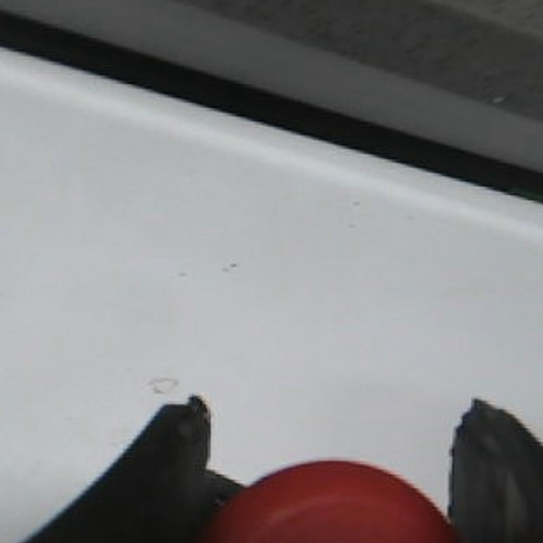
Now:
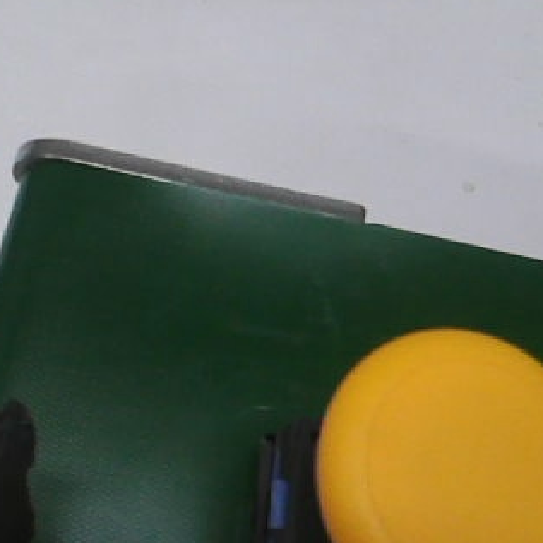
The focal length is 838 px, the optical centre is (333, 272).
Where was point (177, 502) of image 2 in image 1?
out of view
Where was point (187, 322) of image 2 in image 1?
out of view
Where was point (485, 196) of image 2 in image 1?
out of view
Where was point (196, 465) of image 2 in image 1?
out of view
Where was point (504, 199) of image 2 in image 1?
out of view
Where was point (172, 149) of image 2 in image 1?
[367, 454]
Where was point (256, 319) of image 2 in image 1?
out of view
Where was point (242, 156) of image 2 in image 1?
[423, 457]
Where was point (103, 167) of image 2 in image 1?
out of view
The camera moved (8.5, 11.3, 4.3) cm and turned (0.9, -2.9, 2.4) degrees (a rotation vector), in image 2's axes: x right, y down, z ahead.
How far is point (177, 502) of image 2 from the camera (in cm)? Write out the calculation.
Same point in image 1: out of view, so can't triangulate
Depth by eye ≈ 16.7 cm
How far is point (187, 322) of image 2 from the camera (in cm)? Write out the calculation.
Same point in image 1: out of view, so can't triangulate
Depth by eye ≈ 18.1 cm
